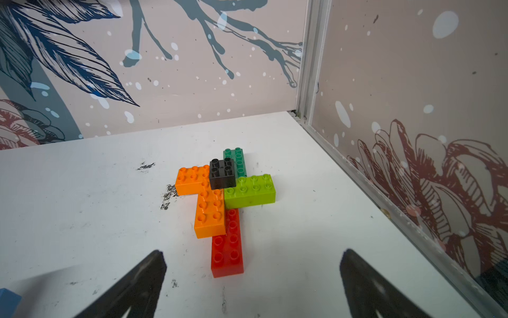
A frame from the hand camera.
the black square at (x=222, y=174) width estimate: 0.03m.
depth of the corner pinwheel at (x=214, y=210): 0.20m.
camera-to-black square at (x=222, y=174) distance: 0.22m.
